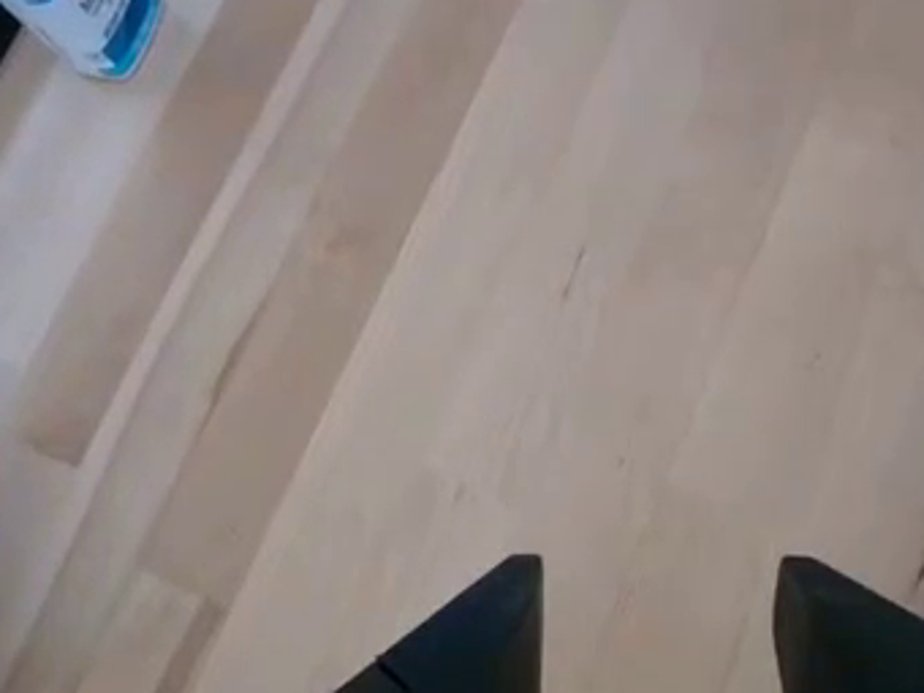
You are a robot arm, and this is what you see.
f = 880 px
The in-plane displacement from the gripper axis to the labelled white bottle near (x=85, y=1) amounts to 22.7 cm to the left and 11.3 cm up.
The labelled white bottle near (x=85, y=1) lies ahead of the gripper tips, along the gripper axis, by 32.8 cm.
